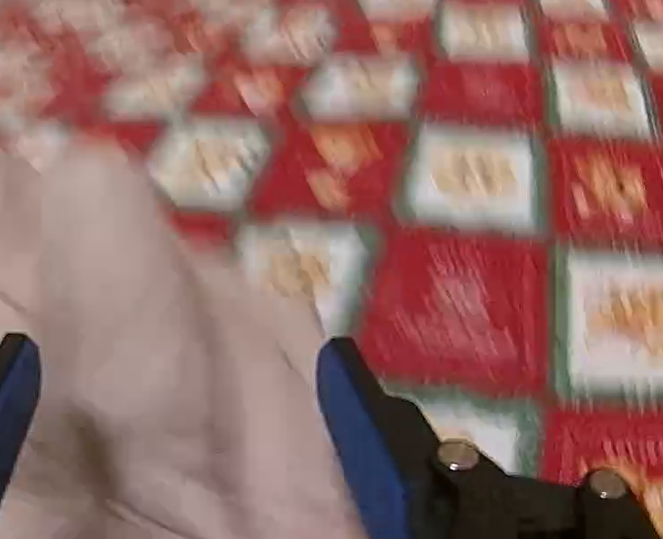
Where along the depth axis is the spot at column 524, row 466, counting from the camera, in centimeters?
Around 20.1 cm
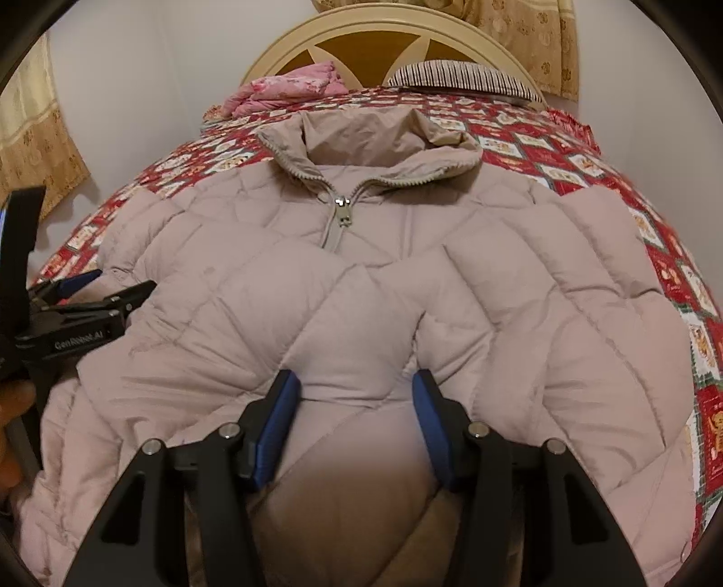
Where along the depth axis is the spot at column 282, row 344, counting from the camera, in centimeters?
Around 12.1 cm
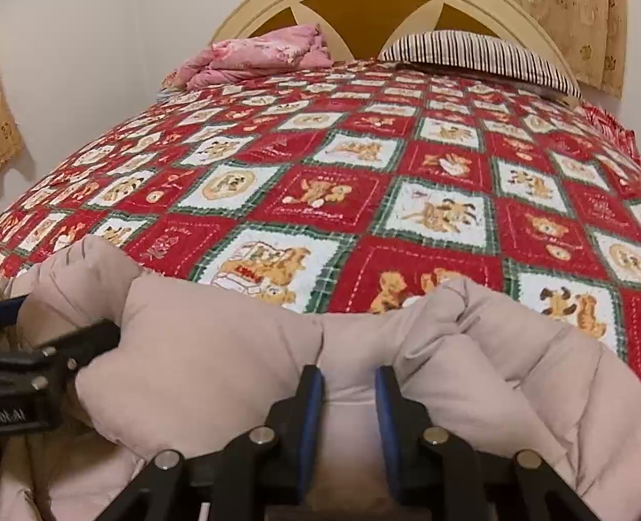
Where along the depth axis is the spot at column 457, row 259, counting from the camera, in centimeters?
Around 16.5 cm
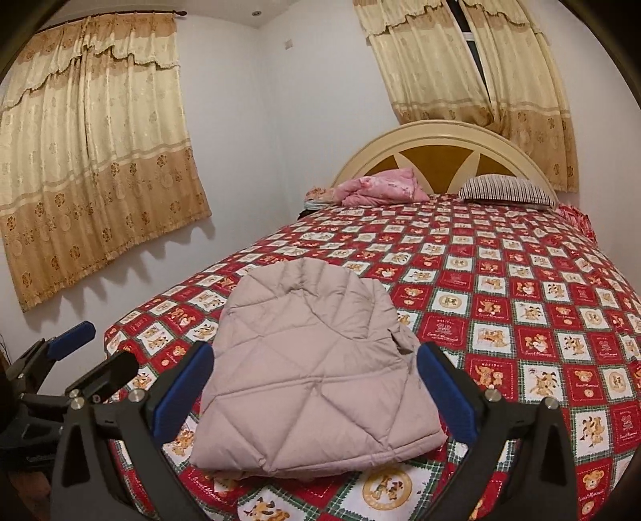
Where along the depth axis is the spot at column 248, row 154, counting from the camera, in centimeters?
Around 196.4 cm
